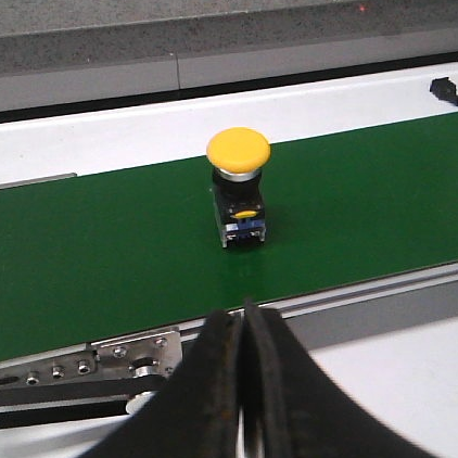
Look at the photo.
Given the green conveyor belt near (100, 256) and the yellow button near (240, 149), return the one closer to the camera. yellow button
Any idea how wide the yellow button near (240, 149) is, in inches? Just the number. 1.4
